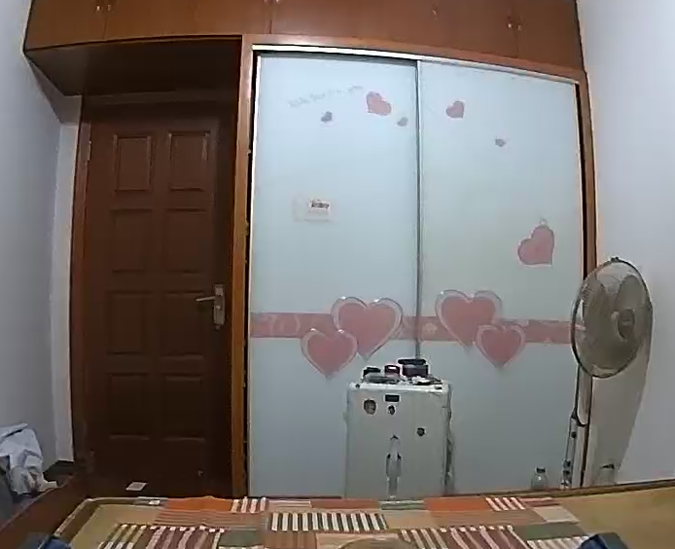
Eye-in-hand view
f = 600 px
Give the depth of the spot at pixel (88, 309) relative to the camera. (Unit: meters)
2.93

Could you estimate how far the spot at pixel (407, 83) is from the camera (meters)?
2.54

depth of the spot at pixel (492, 248)
(Unit: meters)
2.52

What distance separates the spot at pixel (427, 548) from the camera (meters)?
1.22

Camera-to-spot at pixel (164, 445) range (meters)?
2.90

Check whether the distance from the camera to the spot at pixel (518, 6) is below 4.6 m. Yes or no?
Yes

Compute the depth of the spot at pixel (164, 13) in camera coordinates. (Unit: meters)
2.42

